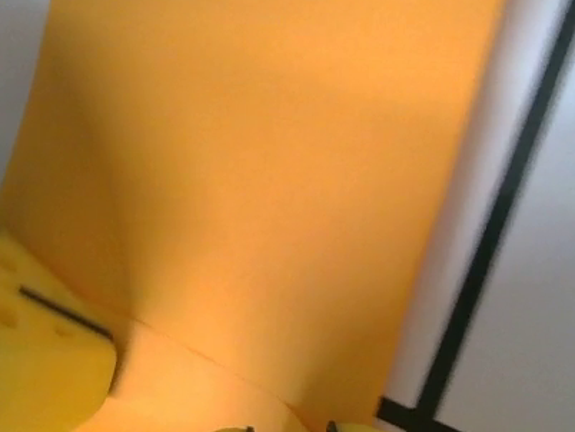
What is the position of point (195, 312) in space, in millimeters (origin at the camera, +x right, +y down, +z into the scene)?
(-18, 19, 110)

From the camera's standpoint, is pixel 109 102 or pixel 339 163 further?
pixel 109 102

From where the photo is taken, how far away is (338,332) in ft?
0.324

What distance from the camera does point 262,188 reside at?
107 millimetres

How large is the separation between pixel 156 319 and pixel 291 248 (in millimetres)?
32

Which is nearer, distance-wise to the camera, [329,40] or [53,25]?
[329,40]

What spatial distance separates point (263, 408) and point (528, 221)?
0.056 m

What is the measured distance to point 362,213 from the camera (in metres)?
0.100

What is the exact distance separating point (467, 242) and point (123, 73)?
78mm

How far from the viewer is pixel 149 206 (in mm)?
116

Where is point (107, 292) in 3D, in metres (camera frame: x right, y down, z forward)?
(-0.038, 0.016, 0.118)

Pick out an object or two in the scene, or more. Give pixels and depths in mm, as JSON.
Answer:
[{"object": "paper", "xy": [268, 113], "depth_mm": 108}]

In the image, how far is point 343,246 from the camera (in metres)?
0.100

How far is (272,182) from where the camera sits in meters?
0.106

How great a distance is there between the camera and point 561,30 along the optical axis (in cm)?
9.1

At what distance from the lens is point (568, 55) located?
91 mm

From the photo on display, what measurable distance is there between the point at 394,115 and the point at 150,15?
5.7 centimetres

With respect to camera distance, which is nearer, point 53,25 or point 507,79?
point 507,79
